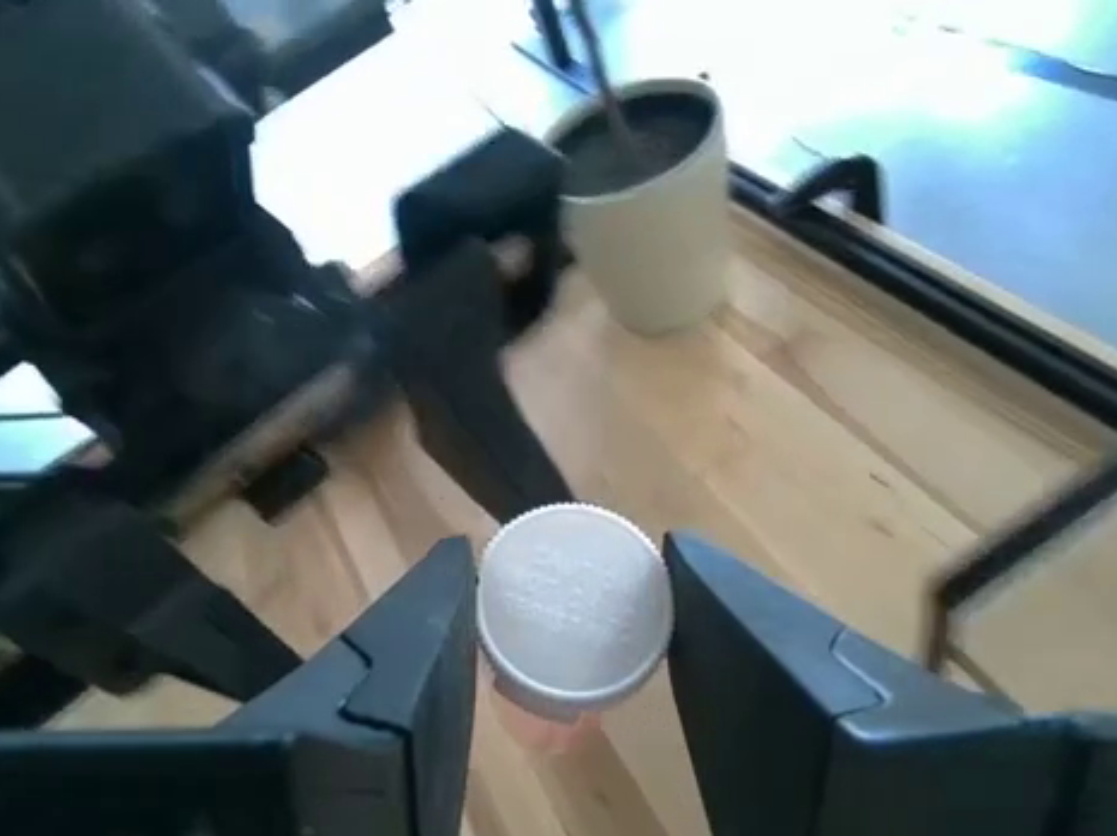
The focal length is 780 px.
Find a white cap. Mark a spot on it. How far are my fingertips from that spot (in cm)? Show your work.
Where the fingertips would meet: at (577, 565), depth ≈ 10.9 cm
White cap: at (572, 608), depth ≈ 10.2 cm
Forward = object depth - fingertip depth = 10.2 - 10.9 = -0.7 cm
Right of the fingertips ≈ -0.1 cm
Down from the fingertips ≈ 0.5 cm
Distance = √(forward² + right² + down²) = √((-0.7)² + (-0.1)² + 0.5²) = 0.9 cm
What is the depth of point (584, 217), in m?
0.503
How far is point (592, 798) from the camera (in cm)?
40.6
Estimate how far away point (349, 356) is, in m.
0.173
